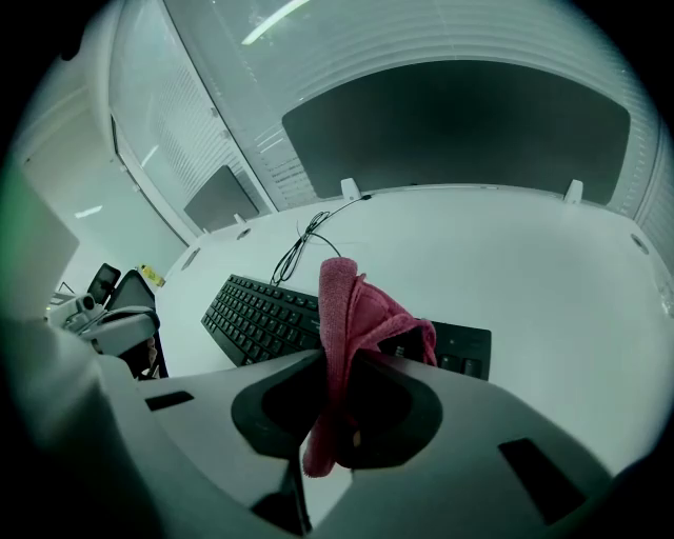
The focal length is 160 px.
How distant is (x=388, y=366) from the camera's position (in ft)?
0.254

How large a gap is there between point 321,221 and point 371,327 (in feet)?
0.995

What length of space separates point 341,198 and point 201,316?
0.471m

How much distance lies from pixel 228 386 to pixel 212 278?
1.666ft

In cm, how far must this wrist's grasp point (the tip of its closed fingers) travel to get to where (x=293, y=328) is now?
8.3

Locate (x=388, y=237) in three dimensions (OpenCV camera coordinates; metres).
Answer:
(0.077, -0.055, 0.251)

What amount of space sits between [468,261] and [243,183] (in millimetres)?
718

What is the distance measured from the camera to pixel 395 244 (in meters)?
0.233

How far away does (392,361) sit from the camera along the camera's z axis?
84mm

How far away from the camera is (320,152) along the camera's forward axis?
0.320 meters

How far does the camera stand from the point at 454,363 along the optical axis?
0.097 meters

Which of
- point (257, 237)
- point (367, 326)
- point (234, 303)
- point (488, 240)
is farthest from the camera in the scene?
point (257, 237)

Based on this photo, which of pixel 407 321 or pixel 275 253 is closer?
pixel 407 321

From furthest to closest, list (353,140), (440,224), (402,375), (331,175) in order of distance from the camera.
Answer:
(331,175), (353,140), (440,224), (402,375)

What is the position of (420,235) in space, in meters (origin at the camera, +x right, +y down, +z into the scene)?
(0.123, -0.055, 0.228)

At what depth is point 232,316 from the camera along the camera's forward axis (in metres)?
0.232

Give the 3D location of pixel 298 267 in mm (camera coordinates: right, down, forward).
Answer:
(-77, -5, 282)

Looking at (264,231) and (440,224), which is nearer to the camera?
(440,224)

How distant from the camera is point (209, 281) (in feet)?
1.335

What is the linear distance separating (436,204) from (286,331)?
1.068 feet

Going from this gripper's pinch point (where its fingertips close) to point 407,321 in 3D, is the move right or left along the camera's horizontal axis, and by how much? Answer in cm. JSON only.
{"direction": "right", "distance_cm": 5.5}

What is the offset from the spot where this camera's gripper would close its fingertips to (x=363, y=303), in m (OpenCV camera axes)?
(0.023, -0.030, 0.002)

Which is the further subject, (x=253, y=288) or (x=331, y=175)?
(x=331, y=175)

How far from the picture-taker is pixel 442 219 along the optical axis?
23.2 centimetres

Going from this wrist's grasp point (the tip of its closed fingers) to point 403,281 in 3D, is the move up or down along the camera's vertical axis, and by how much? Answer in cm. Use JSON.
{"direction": "up", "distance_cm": 4.0}

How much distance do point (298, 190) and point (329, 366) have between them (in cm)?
51.3

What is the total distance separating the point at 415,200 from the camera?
0.294 meters
